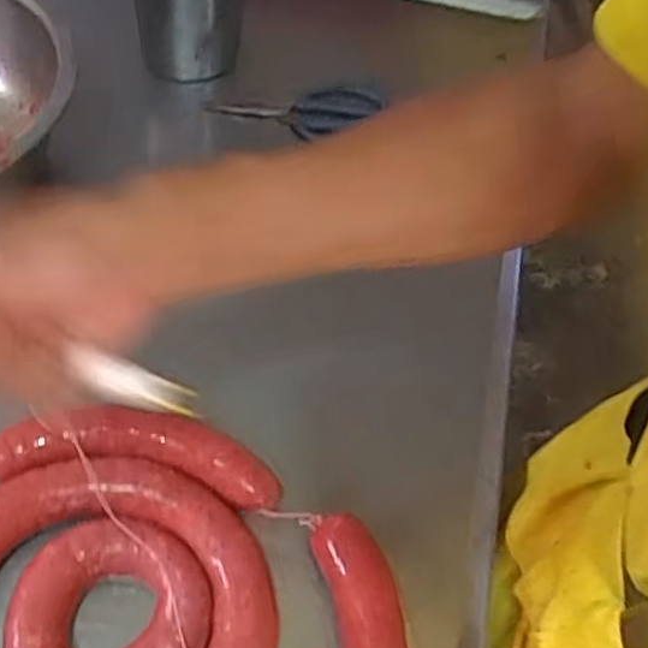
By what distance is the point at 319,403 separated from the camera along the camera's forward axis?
65.8cm

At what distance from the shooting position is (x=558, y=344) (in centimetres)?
172.0

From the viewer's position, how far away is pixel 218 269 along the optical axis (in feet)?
1.229

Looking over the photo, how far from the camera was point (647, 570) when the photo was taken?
37.8 cm

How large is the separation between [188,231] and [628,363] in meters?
1.507

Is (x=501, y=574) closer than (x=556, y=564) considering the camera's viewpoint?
No

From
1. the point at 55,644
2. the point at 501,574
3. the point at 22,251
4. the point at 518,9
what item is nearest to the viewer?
the point at 22,251

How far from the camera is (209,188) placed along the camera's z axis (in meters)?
0.356

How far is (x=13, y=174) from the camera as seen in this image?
58.5 centimetres

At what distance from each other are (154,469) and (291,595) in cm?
13.3

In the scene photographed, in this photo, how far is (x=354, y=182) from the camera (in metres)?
0.377

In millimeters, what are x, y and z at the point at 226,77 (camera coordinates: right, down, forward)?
(-110, -269, 872)

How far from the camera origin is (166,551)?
51.3 cm

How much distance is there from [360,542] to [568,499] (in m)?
0.134

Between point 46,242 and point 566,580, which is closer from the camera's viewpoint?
point 46,242

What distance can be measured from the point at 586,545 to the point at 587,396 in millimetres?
1262

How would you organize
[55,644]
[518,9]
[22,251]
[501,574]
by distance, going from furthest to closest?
[518,9] → [501,574] → [55,644] → [22,251]

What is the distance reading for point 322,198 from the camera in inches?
14.76

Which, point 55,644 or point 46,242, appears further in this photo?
point 55,644

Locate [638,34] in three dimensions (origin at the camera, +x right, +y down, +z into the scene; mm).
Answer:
(121, -114, 342)

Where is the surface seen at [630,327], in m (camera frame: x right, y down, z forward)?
(0.603, 0.011, 1.712)

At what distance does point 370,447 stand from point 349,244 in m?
0.307

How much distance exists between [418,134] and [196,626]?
1.069 ft
